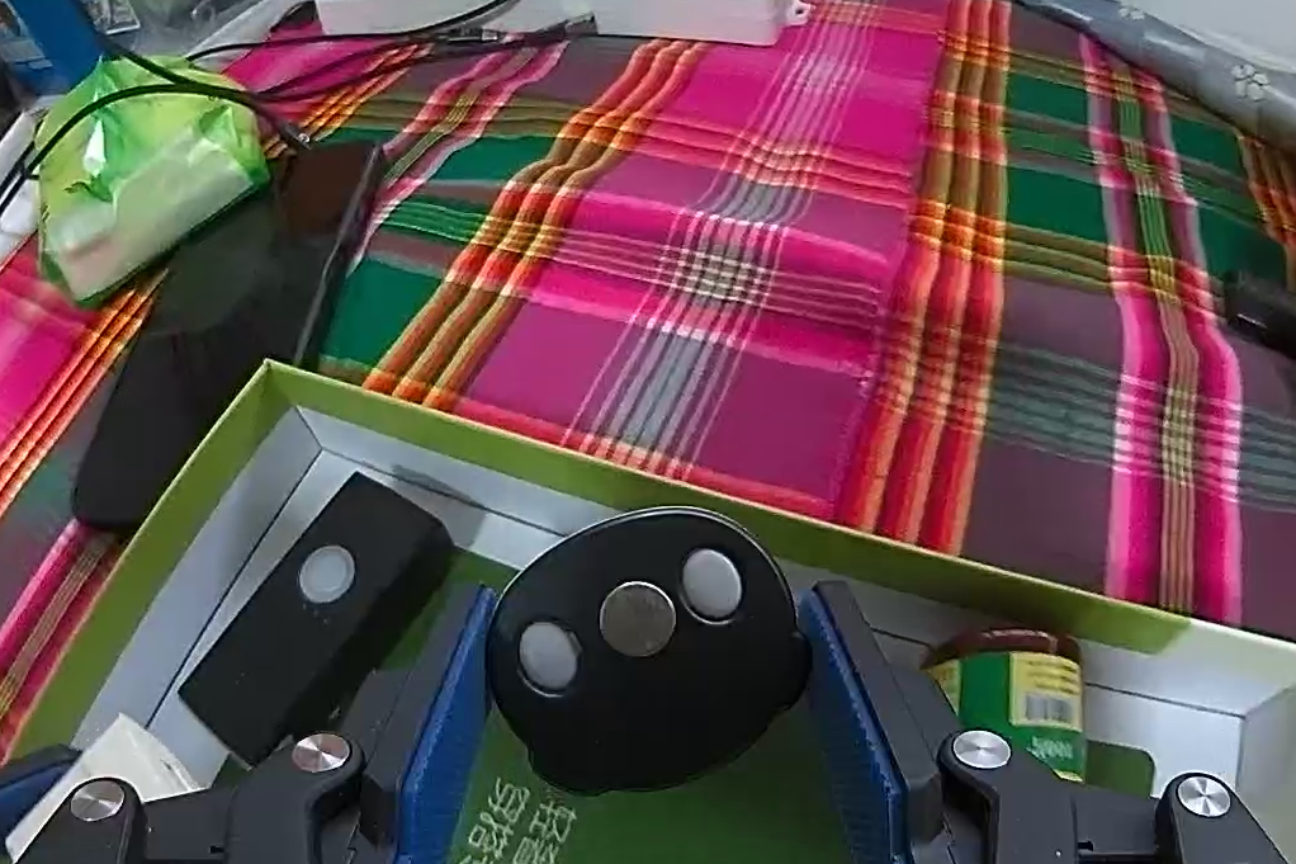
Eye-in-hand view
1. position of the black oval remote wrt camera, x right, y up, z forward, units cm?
(0.1, -3.4, 10.6)
